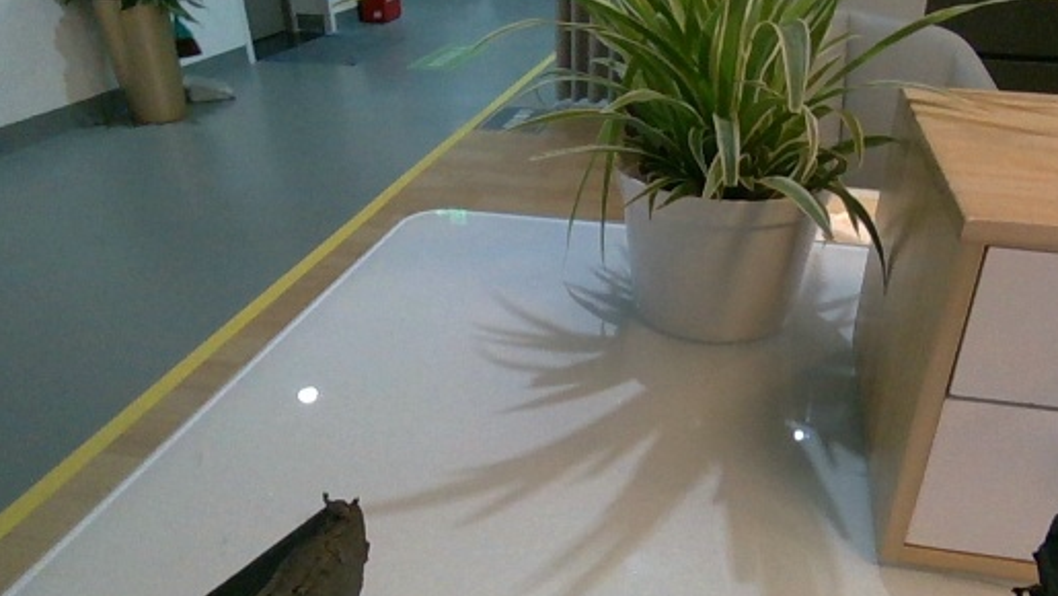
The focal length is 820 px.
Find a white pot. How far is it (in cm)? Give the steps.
Position in the image: (713, 259)
Opposite edges: (630, 248), (799, 281)
Apparent span = sqrt((799 - 630)^2 + (281 - 248)^2) = 172 px
Actual span ≈ 14.0 cm
Distance from the camera = focal length * actual span / apparent span = 820 * 14.0 / 172 = 66.7 cm
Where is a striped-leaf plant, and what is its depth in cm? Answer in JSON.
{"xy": [736, 23], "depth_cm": 54.0}
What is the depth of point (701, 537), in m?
0.49
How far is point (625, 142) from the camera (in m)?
0.64
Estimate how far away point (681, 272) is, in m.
0.65
